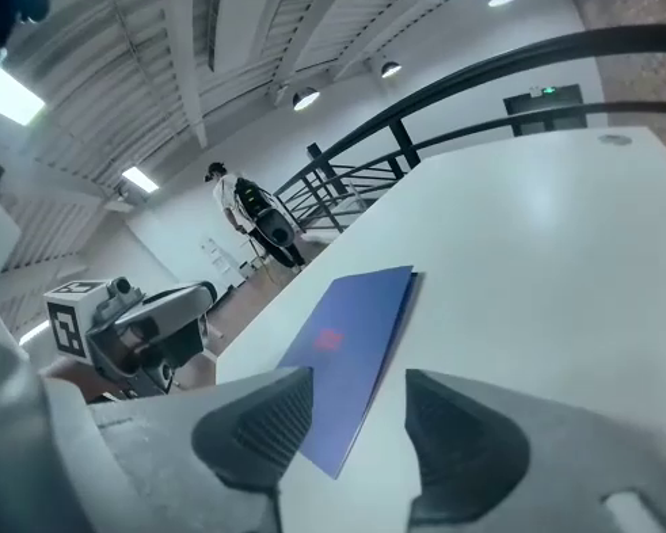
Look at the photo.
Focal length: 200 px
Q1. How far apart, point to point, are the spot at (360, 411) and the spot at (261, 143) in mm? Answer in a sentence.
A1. A string stretched from the spot at (360, 411) to the spot at (261, 143) would measure 4770 millimeters.

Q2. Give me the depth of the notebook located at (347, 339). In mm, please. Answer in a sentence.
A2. The estimated depth of the notebook located at (347, 339) from the camera is 201 millimeters.

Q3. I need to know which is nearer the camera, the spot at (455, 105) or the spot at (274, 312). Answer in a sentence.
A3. Comparing the spot at (455, 105) with the spot at (274, 312), the nearer to the camera is the spot at (274, 312).

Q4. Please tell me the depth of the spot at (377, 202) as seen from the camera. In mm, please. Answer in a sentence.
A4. The camera depth at the spot at (377, 202) is 480 millimeters.

